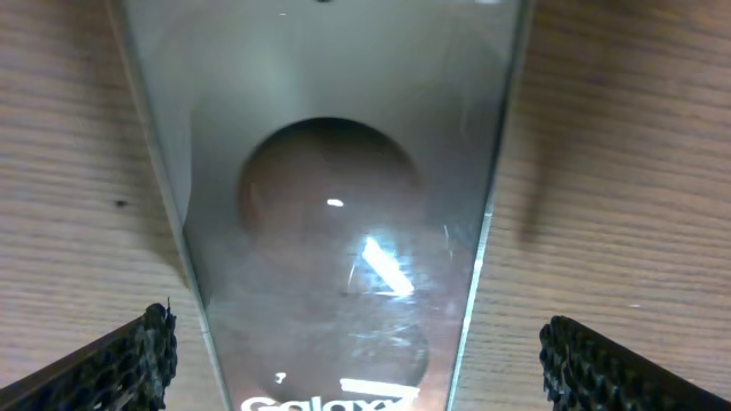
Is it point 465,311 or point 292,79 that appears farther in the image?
point 465,311

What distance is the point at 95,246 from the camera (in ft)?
0.333

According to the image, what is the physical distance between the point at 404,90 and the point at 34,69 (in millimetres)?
81

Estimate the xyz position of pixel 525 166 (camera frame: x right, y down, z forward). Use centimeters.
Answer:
(4.2, -1.1, 9.8)

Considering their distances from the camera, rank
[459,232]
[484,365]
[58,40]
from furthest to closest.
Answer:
[484,365] > [459,232] > [58,40]

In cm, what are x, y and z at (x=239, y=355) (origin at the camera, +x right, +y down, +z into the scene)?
(-4.2, 4.8, 12.0)

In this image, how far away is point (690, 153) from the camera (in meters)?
0.099

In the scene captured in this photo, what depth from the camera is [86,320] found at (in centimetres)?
11.4

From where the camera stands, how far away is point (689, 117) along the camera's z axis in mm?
94

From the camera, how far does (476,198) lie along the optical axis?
0.332 feet

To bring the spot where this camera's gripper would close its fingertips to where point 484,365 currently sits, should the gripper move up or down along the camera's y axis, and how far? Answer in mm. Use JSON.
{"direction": "down", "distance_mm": 25}

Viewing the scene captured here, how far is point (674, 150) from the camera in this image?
9.8cm

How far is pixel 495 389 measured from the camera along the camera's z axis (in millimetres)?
143

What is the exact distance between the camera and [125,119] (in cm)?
8.6

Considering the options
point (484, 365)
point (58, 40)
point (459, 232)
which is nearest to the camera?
point (58, 40)

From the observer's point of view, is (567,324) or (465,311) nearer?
(567,324)

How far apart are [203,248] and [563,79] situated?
102 millimetres

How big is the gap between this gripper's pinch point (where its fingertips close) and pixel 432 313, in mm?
32

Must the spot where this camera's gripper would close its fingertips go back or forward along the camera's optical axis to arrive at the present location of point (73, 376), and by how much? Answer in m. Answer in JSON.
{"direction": "back", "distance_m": 0.030}

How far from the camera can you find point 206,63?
80mm

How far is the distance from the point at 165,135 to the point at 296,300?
0.057m

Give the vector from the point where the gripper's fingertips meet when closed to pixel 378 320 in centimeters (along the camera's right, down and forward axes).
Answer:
(0.4, 0.2, 2.1)

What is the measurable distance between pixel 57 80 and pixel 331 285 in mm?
82

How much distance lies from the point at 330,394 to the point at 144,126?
10.3cm

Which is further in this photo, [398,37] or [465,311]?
[465,311]

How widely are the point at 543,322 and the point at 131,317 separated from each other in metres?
0.135

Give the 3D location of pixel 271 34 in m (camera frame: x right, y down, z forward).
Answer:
(-0.020, -0.036, 0.077)
